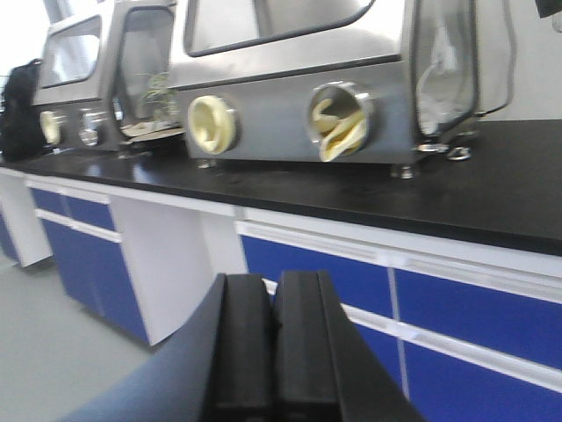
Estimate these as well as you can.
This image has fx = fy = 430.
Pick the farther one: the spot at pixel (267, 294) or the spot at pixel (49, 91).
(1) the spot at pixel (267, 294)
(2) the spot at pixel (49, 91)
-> (2) the spot at pixel (49, 91)
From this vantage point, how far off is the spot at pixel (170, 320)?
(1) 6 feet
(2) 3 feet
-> (1) 6 feet
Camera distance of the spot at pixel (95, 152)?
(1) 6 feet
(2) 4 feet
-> (1) 6 feet
